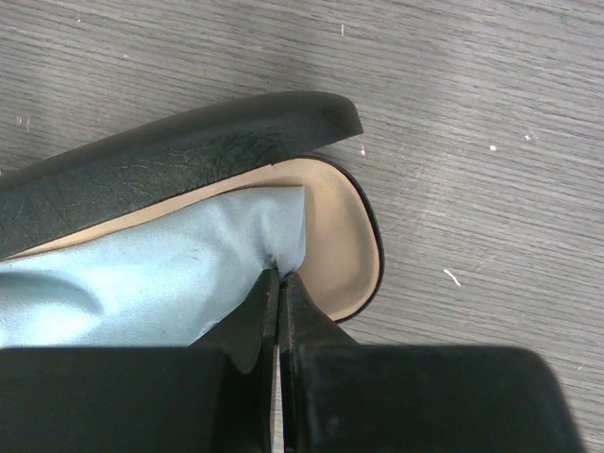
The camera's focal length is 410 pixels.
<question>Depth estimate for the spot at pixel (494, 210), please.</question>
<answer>15cm.</answer>
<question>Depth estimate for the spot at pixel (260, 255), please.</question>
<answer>15cm.</answer>
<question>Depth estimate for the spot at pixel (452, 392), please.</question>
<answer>3cm.</answer>
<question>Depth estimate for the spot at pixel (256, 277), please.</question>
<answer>16cm.</answer>
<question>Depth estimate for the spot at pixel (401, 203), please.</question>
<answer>15cm.</answer>
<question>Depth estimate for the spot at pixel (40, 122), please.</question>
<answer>14cm.</answer>
